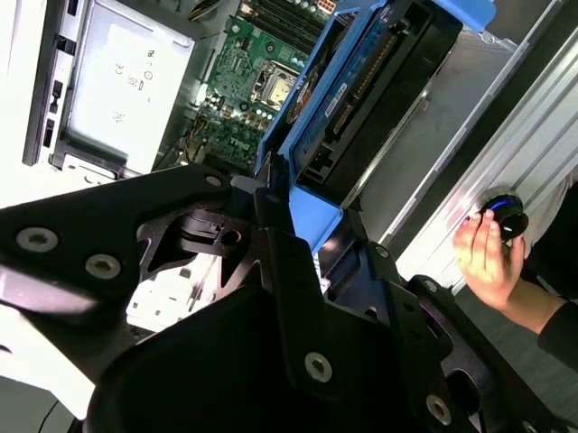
farther from camera (pixel (x=89, y=151) vs pixel (x=520, y=115)): pixel (x=520, y=115)
pixel (x=63, y=377) observed depth: 63 mm
farther from camera (pixel (x=302, y=222) vs pixel (x=153, y=304)): pixel (x=153, y=304)
depth reading for pixel (x=369, y=115): 129 mm
pixel (x=429, y=280) distance to camera: 125 mm
pixel (x=63, y=377) to pixel (x=429, y=280) straight line: 109 mm
measured distance pixel (x=369, y=115) to pixel (x=153, y=304): 587 mm
pixel (x=302, y=222) to pixel (x=89, y=151) dist: 257 mm
